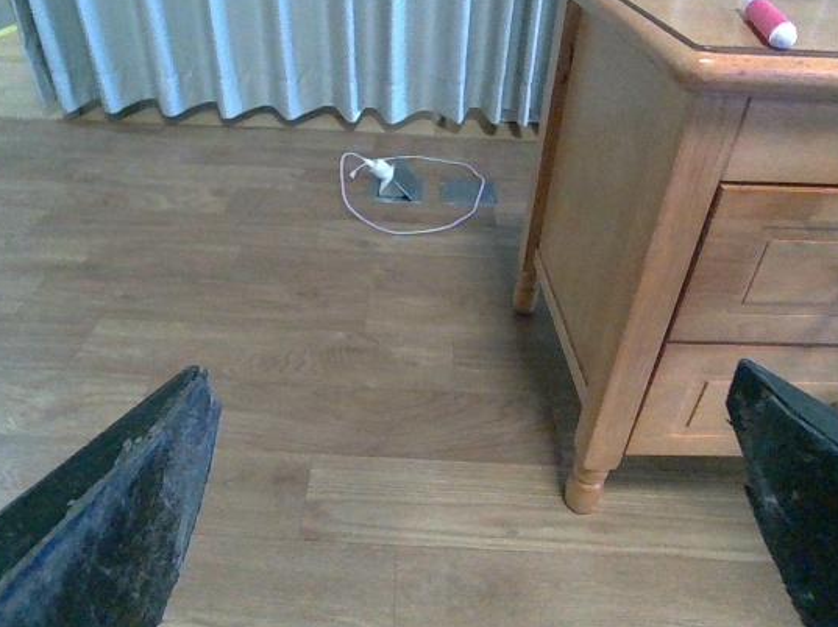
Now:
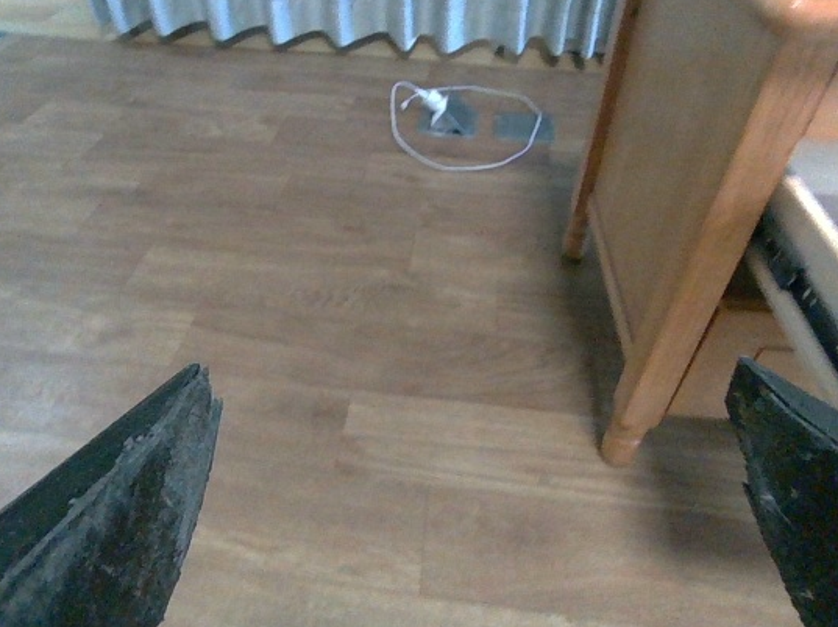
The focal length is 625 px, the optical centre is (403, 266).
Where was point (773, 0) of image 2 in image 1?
[683, 60]
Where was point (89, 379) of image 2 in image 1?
[34, 460]
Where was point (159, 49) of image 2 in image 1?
[108, 126]
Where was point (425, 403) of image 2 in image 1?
[387, 462]
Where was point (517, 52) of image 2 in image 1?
[457, 122]
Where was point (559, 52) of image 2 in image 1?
[497, 121]
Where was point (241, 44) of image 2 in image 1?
[190, 120]
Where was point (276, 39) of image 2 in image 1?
[226, 115]
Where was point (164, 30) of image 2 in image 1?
[113, 108]
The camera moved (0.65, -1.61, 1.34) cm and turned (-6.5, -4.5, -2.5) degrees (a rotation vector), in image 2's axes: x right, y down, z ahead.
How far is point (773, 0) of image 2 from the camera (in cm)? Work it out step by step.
Match in image 1: (683, 60)
Lens distortion: small
Without the rotation = (683, 60) rotated by (6.5, 4.5, 2.5) degrees = (770, -18)
Shift in y = -18 − 0 = -18 px
Pixels from centre = -18 − 266 = -284 px
Depth = (focal length × move down − pixels from centre × move ahead) / shift = (625 × (-1.61) − (-284) × 1.34) / (-18) = (-1006.25 − (-380.56)) / (-18) = -625.69 / (-18) = 34.8 cm
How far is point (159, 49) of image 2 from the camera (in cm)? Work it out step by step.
Match in image 1: (108, 126)
Lens distortion: small
Without the rotation = (108, 126) rotated by (6.5, 4.5, 2.5) degrees = (165, 43)
Shift in x = 165 − 159 = 6 px, too small to triangulate
Estimated depth ≈ 154.3 cm
